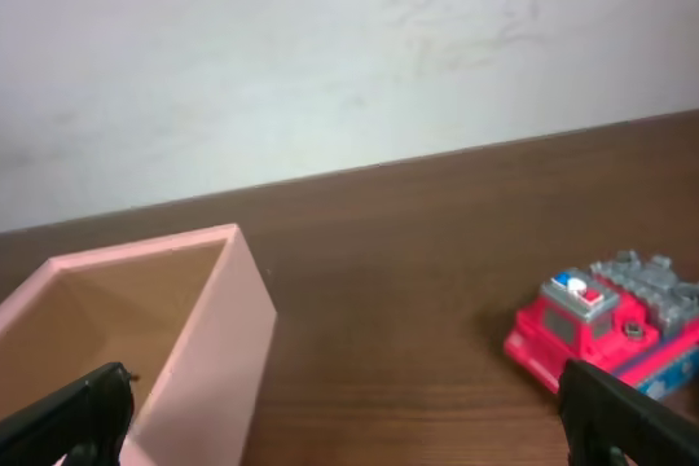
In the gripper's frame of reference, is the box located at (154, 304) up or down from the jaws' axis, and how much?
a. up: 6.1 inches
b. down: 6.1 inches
b. down: 6.1 inches

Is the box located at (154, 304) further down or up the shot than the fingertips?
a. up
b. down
a. up

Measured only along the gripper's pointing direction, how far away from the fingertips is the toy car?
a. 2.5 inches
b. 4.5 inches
b. 4.5 inches

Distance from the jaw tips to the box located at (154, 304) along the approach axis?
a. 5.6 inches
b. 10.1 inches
b. 10.1 inches

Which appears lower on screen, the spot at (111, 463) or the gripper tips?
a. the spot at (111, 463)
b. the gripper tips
a. the spot at (111, 463)

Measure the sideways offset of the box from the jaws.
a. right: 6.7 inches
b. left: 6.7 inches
b. left: 6.7 inches

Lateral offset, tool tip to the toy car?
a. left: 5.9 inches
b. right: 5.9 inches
b. right: 5.9 inches

